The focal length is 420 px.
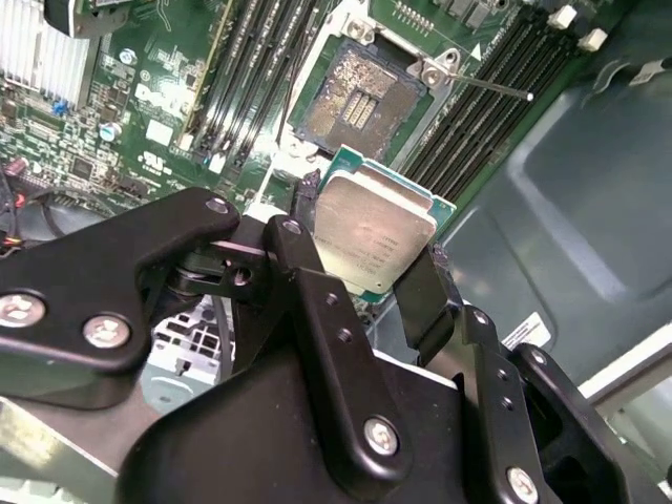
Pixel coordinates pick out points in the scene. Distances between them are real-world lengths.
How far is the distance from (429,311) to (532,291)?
0.08 meters

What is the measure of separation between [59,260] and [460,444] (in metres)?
0.08

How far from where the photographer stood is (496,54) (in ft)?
0.69

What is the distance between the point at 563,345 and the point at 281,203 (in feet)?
0.57

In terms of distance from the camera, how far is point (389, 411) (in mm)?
67

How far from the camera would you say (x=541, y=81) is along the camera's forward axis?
21.8 cm

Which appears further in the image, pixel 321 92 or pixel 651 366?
pixel 321 92

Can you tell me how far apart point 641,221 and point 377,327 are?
0.19 m

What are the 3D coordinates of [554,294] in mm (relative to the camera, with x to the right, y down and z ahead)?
(94, 19, 176)

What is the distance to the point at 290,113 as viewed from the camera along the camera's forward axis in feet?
0.76

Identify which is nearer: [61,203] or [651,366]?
[651,366]

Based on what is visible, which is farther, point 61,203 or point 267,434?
point 61,203

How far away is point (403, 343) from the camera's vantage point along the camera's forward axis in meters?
0.27

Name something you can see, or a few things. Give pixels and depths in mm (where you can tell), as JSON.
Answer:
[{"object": "cpu", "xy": [376, 215], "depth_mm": 143}, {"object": "thin wire lever", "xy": [489, 87]}]

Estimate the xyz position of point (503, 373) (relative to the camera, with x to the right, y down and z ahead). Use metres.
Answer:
(0.040, 0.029, 0.097)

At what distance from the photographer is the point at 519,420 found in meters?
0.08

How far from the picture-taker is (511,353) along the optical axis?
4.64 inches

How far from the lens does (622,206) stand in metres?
0.17
